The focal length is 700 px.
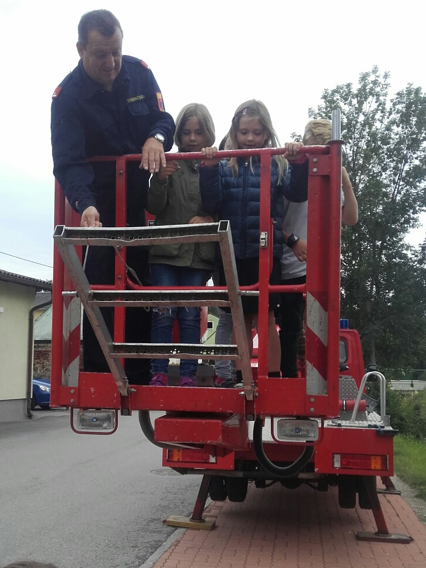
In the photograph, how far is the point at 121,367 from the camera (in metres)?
3.72

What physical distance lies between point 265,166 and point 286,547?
12.9 feet

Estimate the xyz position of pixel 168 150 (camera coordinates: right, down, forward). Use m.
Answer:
(-0.25, -0.77, 4.06)

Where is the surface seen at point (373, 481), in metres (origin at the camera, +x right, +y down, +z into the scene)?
(1.47, 1.81, 6.40)

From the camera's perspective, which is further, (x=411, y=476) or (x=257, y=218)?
(x=411, y=476)

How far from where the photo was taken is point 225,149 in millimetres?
4399

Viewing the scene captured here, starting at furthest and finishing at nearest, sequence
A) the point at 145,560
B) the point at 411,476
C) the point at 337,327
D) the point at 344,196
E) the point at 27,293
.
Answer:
the point at 27,293
the point at 411,476
the point at 145,560
the point at 344,196
the point at 337,327

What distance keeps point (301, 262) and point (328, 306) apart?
598 millimetres

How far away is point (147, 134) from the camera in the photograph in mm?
4119

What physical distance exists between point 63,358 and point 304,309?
1.60 metres

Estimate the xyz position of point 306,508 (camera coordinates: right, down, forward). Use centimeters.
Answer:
(111, 266, 821)

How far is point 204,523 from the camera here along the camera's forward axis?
690cm

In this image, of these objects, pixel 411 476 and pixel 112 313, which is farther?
pixel 411 476

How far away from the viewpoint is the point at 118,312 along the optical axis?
12.9 feet

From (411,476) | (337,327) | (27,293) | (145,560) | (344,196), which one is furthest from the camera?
(27,293)

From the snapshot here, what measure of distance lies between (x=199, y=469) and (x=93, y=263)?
8.37 feet

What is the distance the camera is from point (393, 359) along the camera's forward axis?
21457 millimetres

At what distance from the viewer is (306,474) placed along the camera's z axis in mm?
6175

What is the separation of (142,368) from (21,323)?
1646cm

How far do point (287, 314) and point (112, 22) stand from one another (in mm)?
1960

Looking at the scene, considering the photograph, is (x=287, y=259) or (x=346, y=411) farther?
(x=346, y=411)

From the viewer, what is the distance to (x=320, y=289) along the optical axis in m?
3.75

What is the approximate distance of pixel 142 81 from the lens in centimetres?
414
